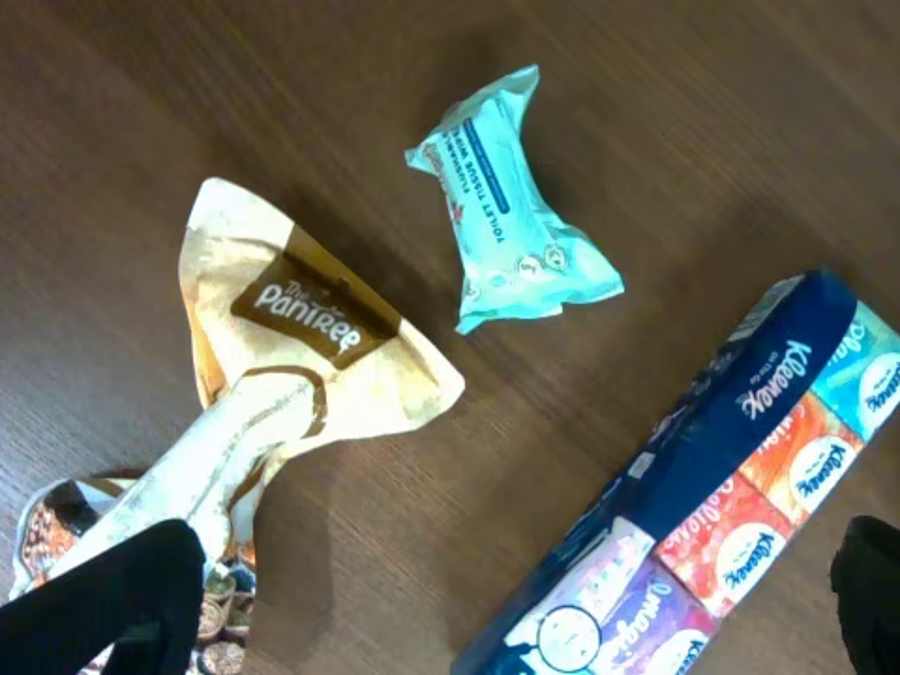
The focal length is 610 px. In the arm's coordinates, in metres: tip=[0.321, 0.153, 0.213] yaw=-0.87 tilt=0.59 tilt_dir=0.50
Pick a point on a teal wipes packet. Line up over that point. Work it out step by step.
Teal wipes packet: at (535, 269)
Going straight down, the gripper lands at: (481, 454)
Gap right in the picture ≈ 0.020 m
Gap up in the picture ≈ 0.089 m
Picture right, in the arm's axes = (cos(yaw), sin(yaw)) = (cos(-0.87), sin(-0.87)) = (0.645, -0.764)
Picture up, in the arm's axes = (-sin(yaw), cos(yaw)) = (0.764, 0.645)
Move = gap right × picture right + gap up × picture up = 0.020 × (0.645, -0.764) + 0.089 × (0.764, 0.645) = (0.081, 0.042) m
New position = tip + move = (0.321, 0.153) + (0.081, 0.042) = (0.402, 0.195) m
Length of the move = √(0.081² + 0.042²) = 0.091 m
Already lined up (within 0.02 m)? 0.091 ≥ 0.02, so no
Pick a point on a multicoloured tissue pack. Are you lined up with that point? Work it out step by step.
Multicoloured tissue pack: at (674, 544)
Going straight down, the gripper lands at: (481, 454)
Gap right in the picture ≈ 0.082 m
Gap up in the picture ≈ -0.034 m
Picture right, in the arm's axes = (cos(yaw), sin(yaw)) = (cos(-0.87), sin(-0.87)) = (0.645, -0.764)
Picture up, in the arm's axes = (-sin(yaw), cos(yaw)) = (0.764, 0.645)
Move = gap right × picture right + gap up × picture up = 0.082 × (0.645, -0.764) + (-0.034) × (0.764, 0.645) = (0.027, -0.085) m
New position = tip + move = (0.321, 0.153) + (0.027, -0.085) = (0.348, 0.068) m
Length of the move = √(0.027² + (-0.085)²) = 0.089 m
Lined up (within 0.02 m)? 0.089 ≥ 0.02, so no
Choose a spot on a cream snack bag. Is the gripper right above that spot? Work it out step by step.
Cream snack bag: at (323, 374)
Going straight down, the gripper lands at: (481, 454)
Gap right in the picture ≈ -0.074 m
Gap up in the picture ≈ 0.038 m
Picture right, in the arm's axes = (cos(yaw), sin(yaw)) = (cos(-0.87), sin(-0.87)) = (0.645, -0.764)
Picture up, in the arm's axes = (-sin(yaw), cos(yaw)) = (0.764, 0.645)
Move = gap right × picture right + gap up × picture up = -0.074 × (0.645, -0.764) + 0.038 × (0.764, 0.645) = (-0.019, 0.081) m
New position = tip + move = (0.321, 0.153) + (-0.019, 0.081) = (0.302, 0.234) m
Length of the move = √((-0.019)² + 0.081²) = 0.083 m
Lined up (within 0.02 m)? 0.083 ≥ 0.02, so no
